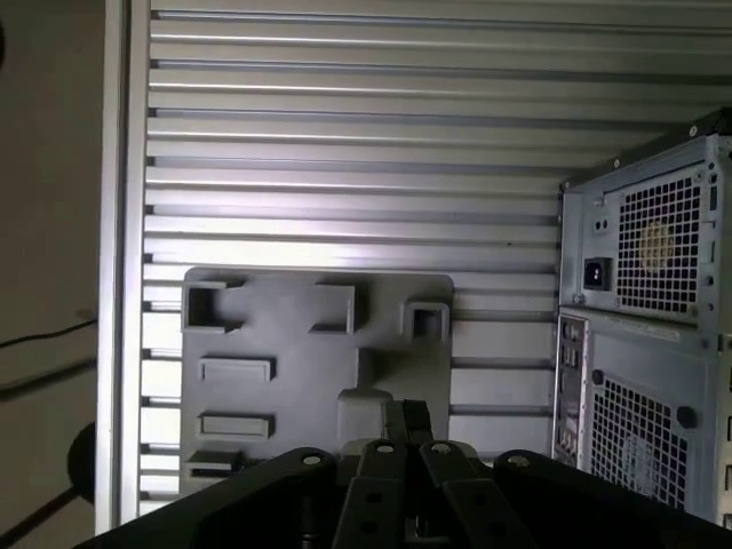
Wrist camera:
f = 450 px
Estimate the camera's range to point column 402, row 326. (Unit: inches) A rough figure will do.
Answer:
14 inches.
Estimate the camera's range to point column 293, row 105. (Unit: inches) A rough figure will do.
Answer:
14 inches.
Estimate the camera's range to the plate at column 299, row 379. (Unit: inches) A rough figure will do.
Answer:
14 inches.
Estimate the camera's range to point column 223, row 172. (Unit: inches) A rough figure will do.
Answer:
15 inches.
